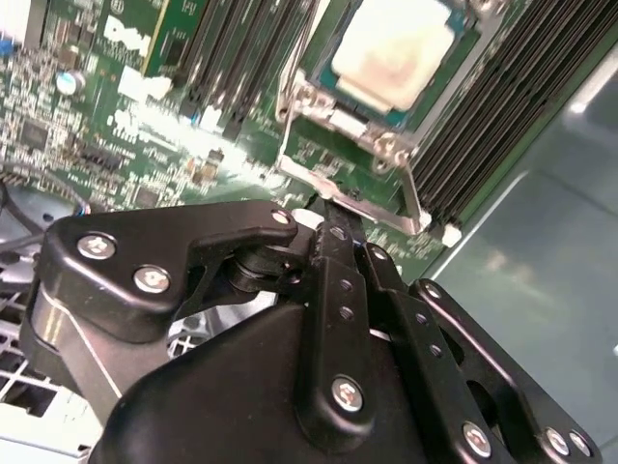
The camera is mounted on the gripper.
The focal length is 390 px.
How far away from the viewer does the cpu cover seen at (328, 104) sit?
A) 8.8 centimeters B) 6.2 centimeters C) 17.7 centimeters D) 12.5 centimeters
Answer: C)
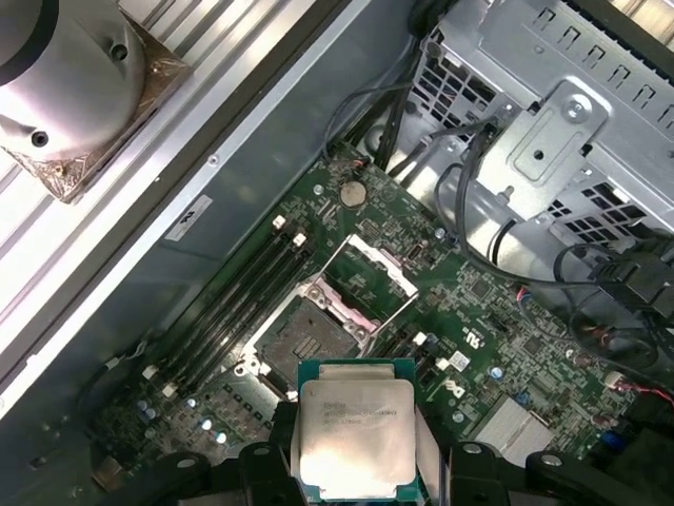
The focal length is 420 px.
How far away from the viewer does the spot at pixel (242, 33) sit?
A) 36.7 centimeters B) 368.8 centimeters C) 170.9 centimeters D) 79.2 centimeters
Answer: A)
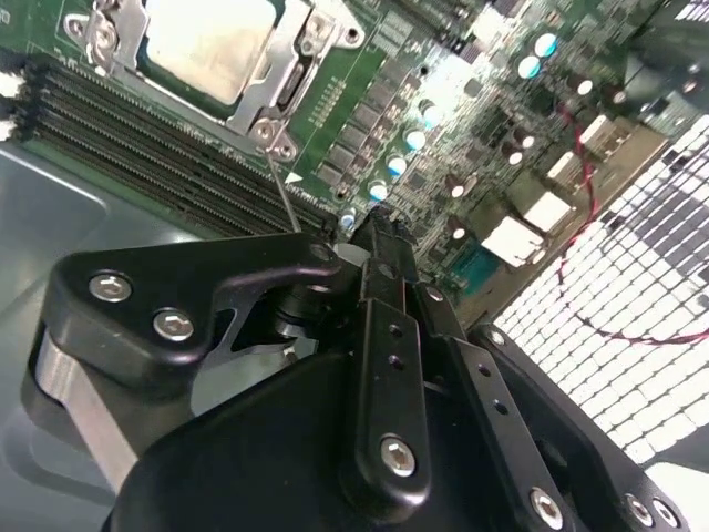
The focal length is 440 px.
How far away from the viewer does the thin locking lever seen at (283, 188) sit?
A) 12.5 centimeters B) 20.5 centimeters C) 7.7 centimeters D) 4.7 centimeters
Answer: B)
